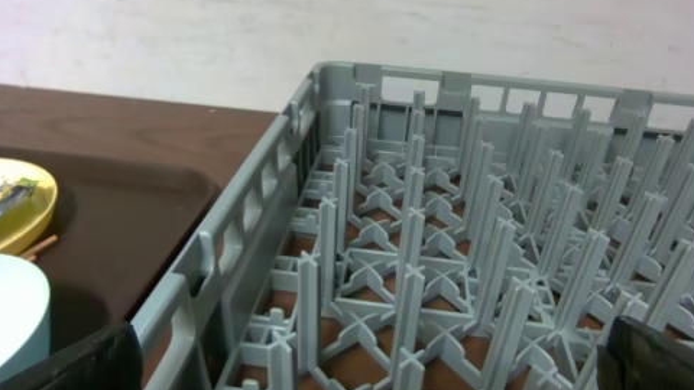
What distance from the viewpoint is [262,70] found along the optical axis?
0.61 metres

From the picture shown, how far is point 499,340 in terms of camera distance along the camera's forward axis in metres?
0.25

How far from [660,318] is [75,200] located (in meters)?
0.47

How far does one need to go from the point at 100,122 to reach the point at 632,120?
0.62m

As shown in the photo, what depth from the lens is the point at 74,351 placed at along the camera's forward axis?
0.08 m

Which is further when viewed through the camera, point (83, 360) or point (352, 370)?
point (352, 370)

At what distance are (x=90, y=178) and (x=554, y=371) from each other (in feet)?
1.45

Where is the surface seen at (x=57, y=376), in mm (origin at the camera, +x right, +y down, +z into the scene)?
(-46, 29, 76)

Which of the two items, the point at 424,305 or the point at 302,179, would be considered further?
the point at 302,179

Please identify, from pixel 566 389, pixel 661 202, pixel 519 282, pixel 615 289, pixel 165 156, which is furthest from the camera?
pixel 165 156

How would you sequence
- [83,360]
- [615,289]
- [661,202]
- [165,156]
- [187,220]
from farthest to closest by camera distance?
1. [165,156]
2. [187,220]
3. [615,289]
4. [661,202]
5. [83,360]

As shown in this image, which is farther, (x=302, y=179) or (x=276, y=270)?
(x=302, y=179)

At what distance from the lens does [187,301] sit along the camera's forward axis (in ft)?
0.73

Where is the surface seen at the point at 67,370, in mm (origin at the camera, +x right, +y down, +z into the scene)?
(-46, 29, 78)

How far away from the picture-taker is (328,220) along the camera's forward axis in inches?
12.24

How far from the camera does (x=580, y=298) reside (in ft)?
0.95

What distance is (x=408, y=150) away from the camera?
19.32 inches

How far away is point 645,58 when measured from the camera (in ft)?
1.73

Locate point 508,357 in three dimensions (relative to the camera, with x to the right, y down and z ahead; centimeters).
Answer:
(8.8, 8.9, 25.5)

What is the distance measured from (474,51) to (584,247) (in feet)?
1.13

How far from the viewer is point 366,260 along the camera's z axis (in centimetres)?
37.0

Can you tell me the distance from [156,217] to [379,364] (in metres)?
0.24

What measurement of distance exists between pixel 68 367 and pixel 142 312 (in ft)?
0.40
